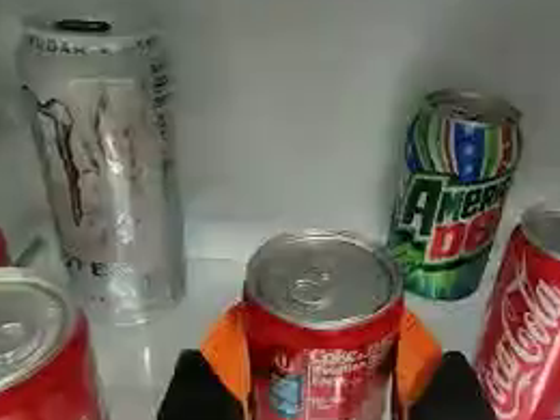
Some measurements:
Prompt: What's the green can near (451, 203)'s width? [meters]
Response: 0.058 m, roughly.

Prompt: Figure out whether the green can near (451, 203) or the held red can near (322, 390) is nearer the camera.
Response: The held red can is nearer.

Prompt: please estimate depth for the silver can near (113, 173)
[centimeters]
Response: I'd estimate 23.6 cm.

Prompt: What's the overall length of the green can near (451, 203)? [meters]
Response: About 0.122 m.

